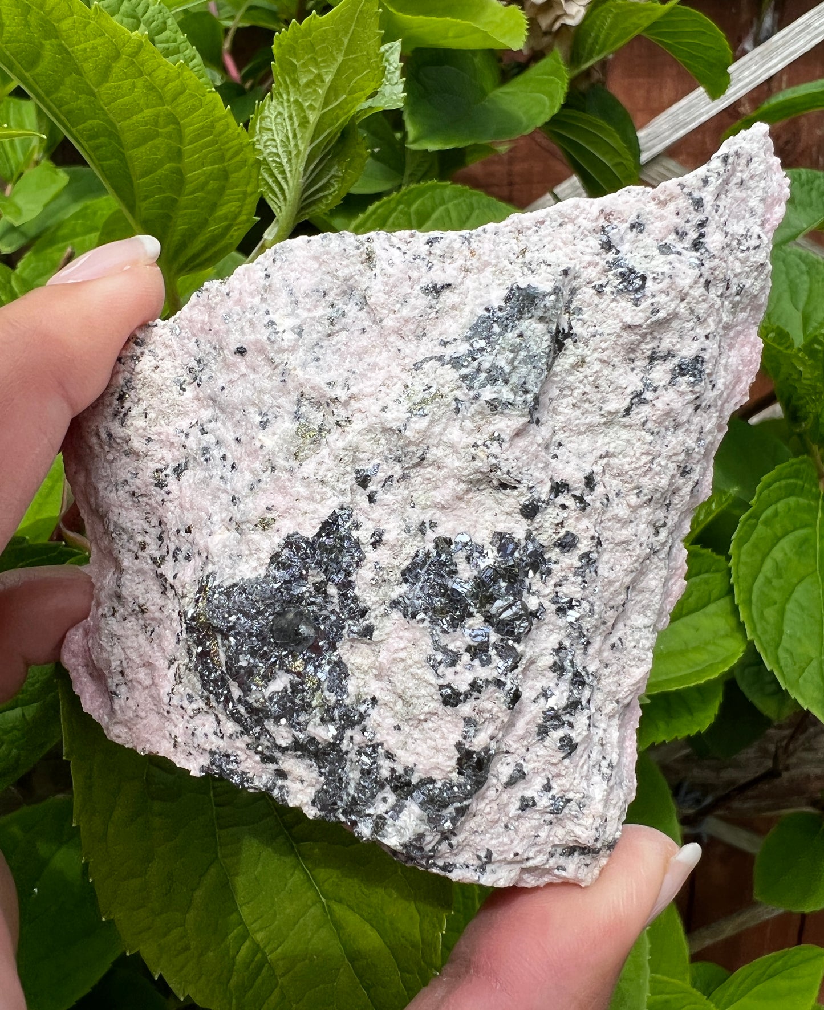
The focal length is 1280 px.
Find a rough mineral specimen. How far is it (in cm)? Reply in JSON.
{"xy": [422, 514], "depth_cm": 15.7}
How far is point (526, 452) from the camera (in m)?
0.156
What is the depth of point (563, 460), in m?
0.158
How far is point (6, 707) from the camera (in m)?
0.203
